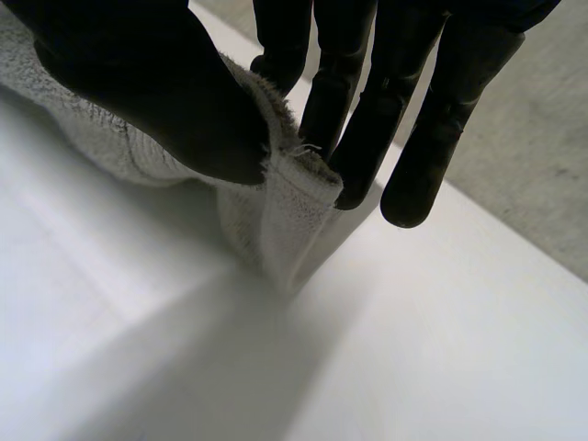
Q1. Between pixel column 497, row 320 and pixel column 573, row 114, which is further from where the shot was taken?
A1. Pixel column 573, row 114, it's more distant.

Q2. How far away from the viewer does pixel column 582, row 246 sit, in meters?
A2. Pixel column 582, row 246 sits about 0.529 m away.

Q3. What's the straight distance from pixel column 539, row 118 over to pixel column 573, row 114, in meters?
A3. Approximately 0.038 m.

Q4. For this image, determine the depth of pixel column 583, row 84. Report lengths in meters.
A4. Somewhere near 0.473 m.

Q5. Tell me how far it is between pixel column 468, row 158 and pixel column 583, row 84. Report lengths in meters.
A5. About 0.166 m apart.

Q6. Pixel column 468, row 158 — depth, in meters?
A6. Around 0.574 m.

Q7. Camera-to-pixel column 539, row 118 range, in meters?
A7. 0.509 m or so.

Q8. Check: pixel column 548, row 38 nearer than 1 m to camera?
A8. Yes.

